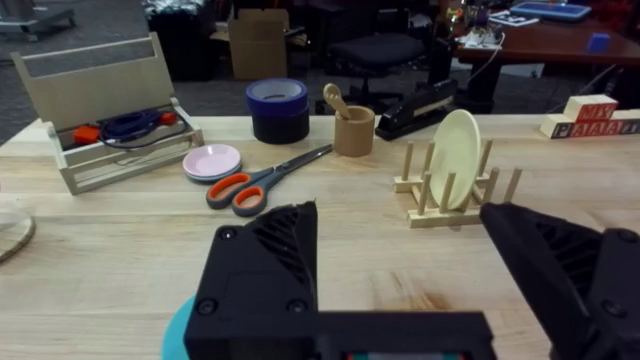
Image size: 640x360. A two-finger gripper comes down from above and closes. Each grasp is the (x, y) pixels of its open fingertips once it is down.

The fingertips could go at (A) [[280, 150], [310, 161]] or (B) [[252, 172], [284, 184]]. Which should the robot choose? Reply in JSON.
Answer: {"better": "B", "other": "off_balance"}

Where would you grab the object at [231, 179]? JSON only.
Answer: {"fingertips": [[202, 199], [269, 207]]}

